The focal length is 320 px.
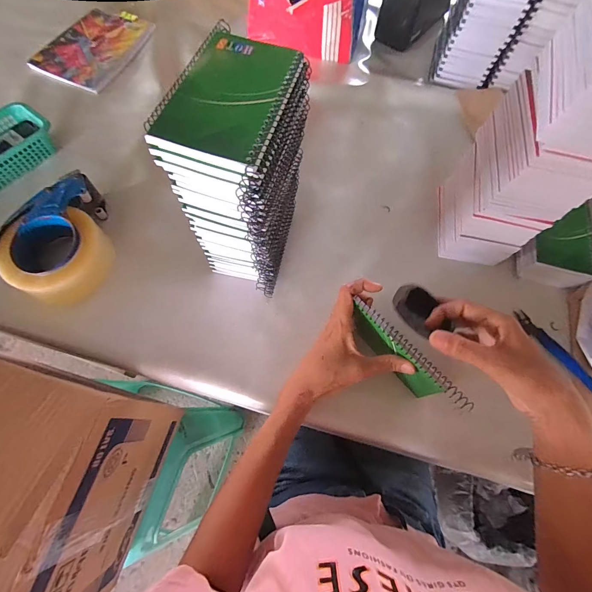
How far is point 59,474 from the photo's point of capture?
0.30m

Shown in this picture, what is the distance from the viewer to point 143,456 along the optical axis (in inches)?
18.39

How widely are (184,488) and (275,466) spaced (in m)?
0.86

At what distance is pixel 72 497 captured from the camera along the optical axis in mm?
320

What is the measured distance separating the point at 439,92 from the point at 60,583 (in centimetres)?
89.6

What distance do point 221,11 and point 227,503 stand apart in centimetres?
91.9

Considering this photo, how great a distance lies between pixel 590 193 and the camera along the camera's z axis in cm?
32.1

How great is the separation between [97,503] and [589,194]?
623mm

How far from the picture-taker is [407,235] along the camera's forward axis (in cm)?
48.7

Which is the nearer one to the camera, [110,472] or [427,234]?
[110,472]

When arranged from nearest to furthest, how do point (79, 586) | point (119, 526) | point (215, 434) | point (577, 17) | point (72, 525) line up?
1. point (577, 17)
2. point (72, 525)
3. point (79, 586)
4. point (119, 526)
5. point (215, 434)

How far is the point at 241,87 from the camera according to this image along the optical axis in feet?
0.83

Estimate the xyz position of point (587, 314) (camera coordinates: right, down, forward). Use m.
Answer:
(0.389, 0.025, 0.435)

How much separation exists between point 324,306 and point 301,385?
12.7 cm

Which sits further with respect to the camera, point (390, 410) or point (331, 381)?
point (390, 410)

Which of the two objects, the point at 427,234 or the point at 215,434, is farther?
the point at 215,434

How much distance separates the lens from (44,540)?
29.5 centimetres

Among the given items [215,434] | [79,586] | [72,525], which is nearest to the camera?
[72,525]

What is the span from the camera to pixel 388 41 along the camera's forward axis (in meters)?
0.64

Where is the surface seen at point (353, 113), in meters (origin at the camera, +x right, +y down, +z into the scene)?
(0.101, -0.324, 0.566)

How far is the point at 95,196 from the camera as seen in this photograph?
44.5 centimetres

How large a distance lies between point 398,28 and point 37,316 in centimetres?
77.9

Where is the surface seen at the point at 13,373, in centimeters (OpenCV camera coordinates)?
(-30.7, 8.4, 34.3)
